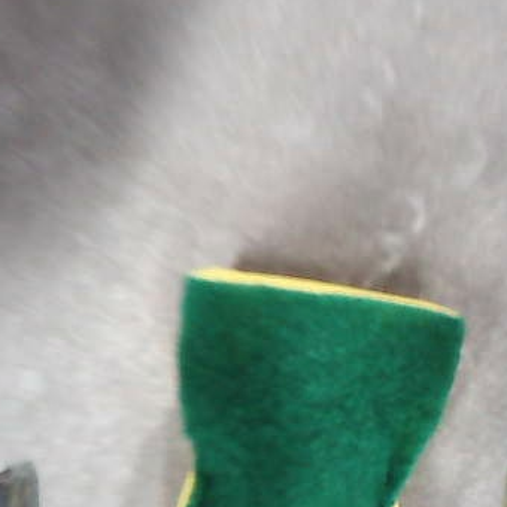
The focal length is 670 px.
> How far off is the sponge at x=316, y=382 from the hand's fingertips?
The sponge at x=316, y=382 is 3.1cm away.
